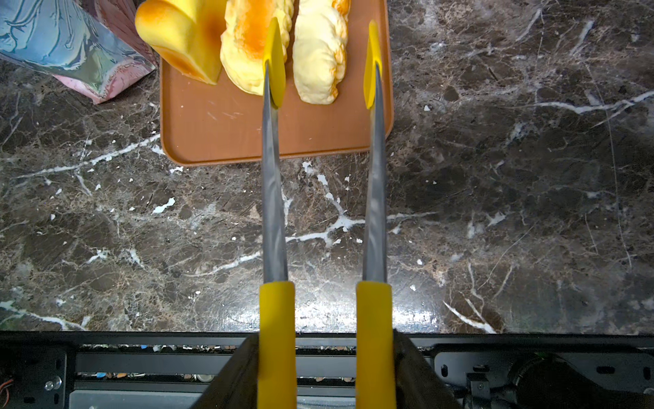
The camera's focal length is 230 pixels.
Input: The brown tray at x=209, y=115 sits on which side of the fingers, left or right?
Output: left
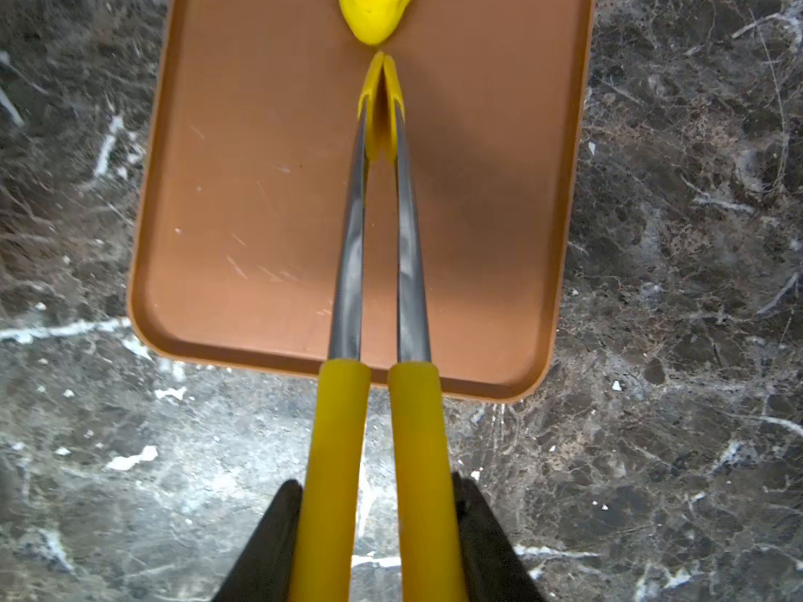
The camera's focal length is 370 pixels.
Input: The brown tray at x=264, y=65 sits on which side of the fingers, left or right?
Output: left
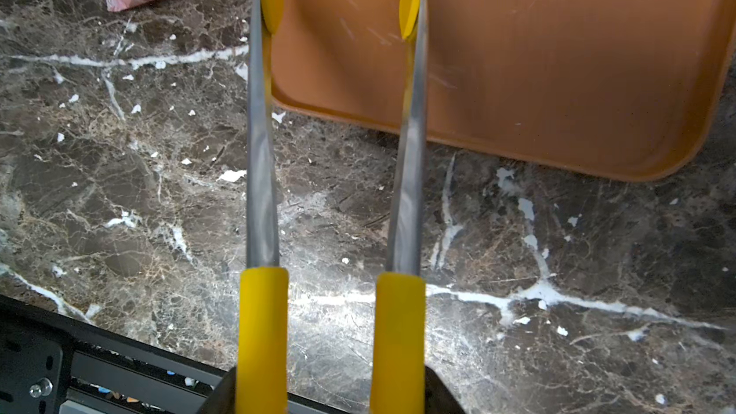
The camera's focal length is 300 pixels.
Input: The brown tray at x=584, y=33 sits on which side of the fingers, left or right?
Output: right
